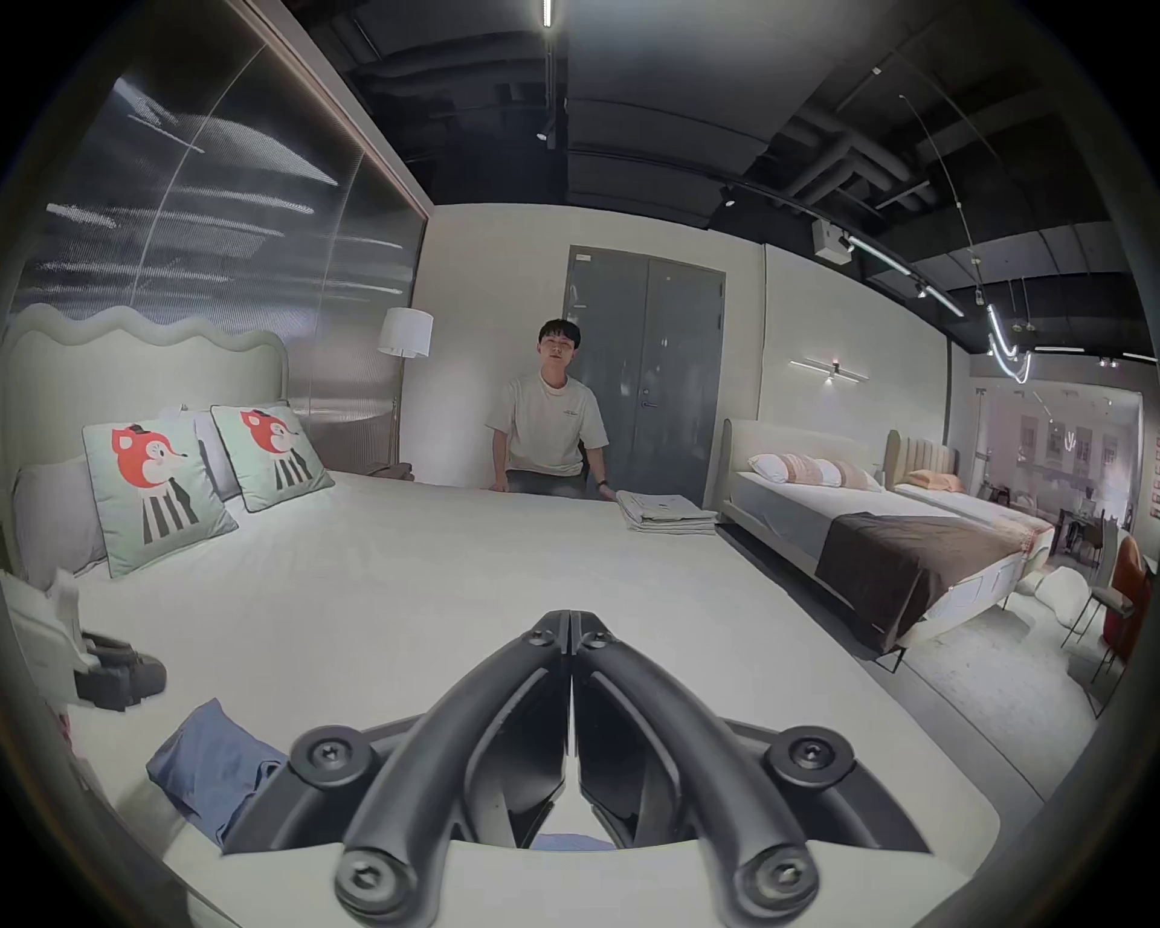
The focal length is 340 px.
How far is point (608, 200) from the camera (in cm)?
241.3
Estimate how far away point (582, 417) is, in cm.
150.9
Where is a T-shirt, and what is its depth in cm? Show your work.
Pixel: (545, 423)
Endpoints: (523, 377), (574, 475)
Size in the image = √((574 - 523)² + (475 - 377)²) = 110 px
Actual size ≈ 50.7 cm
Depth = focal length · actual size / size in the image = 340 · 50.7 / 110 = 156.7 cm
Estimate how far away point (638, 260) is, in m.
2.649
